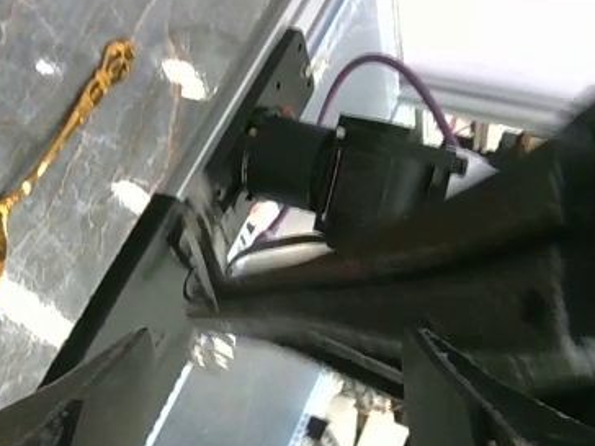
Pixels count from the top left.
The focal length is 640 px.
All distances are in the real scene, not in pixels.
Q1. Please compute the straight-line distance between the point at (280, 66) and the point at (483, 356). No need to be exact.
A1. approximately 37 cm

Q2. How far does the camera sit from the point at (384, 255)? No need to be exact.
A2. approximately 17 cm

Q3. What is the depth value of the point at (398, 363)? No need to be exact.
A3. approximately 17 cm

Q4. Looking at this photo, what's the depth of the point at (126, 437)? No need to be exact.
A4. approximately 11 cm

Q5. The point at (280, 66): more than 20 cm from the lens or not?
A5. yes

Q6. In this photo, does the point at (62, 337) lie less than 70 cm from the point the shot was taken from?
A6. yes

